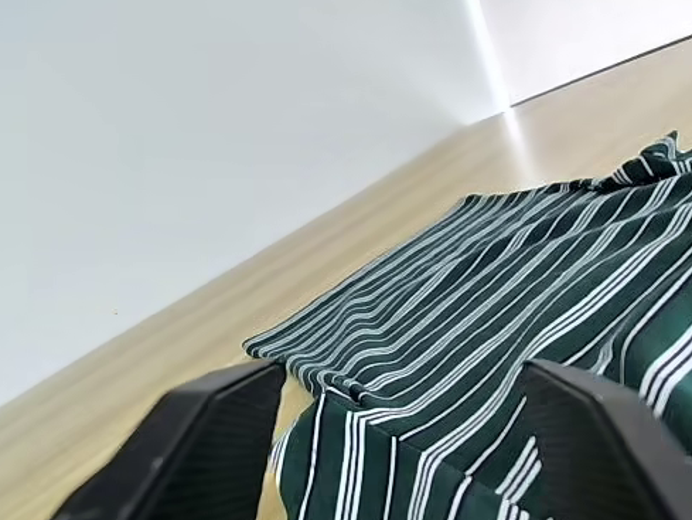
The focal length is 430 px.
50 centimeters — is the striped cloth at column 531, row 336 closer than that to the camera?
Yes.

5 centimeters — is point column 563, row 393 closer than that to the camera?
No.

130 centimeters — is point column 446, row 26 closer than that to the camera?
Yes.

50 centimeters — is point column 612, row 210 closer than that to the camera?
Yes.

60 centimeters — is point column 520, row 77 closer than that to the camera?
No.

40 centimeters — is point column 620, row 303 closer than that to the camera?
Yes.

